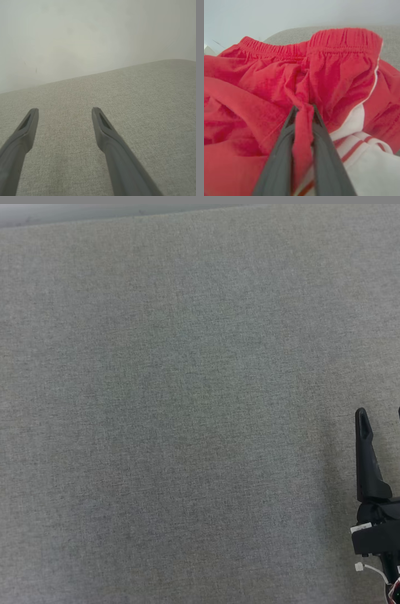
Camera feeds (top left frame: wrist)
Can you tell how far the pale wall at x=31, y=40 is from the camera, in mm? approximately 435 mm
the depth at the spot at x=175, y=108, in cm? approximately 21.4 cm
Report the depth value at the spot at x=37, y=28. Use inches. approximately 16.6 in
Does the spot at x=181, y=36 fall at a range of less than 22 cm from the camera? no
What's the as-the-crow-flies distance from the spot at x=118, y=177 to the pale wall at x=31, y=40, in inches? approximately 19.7 in
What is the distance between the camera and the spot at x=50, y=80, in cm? approximately 51.1 cm
